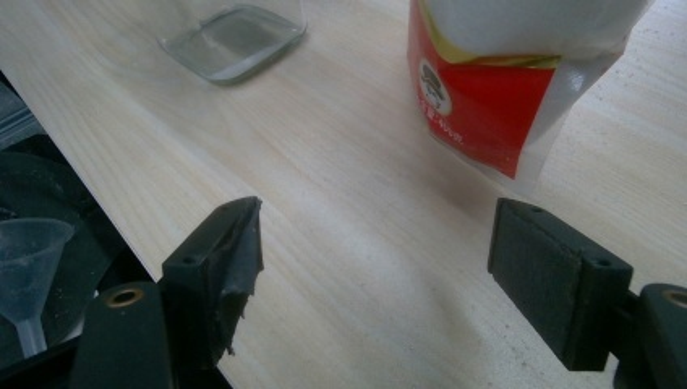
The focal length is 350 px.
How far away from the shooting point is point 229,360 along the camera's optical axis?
0.117 metres

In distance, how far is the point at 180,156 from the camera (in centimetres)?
16.8

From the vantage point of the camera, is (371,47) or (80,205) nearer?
(371,47)

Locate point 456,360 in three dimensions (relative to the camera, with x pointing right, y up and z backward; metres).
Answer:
(0.037, -0.054, -0.114)

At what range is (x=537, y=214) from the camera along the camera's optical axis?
3.32 inches

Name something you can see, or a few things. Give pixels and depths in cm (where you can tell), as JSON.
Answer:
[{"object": "clear plastic funnel", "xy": [28, 243]}, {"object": "bag", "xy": [501, 73], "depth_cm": 10.1}]

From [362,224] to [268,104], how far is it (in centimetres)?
8.5

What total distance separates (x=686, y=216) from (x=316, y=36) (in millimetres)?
196

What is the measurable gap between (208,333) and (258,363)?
0.062m

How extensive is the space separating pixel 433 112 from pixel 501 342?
0.086 meters

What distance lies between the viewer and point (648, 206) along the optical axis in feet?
0.454

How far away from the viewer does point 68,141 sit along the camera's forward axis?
178mm

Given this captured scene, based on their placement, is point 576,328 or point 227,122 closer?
point 576,328

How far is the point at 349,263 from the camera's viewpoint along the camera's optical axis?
0.439 ft

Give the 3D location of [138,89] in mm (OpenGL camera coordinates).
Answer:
(-115, 59, -197)

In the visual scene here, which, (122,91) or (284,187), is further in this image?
(122,91)

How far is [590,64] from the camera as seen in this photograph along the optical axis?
3.63 inches

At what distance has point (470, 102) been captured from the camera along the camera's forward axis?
0.112 metres
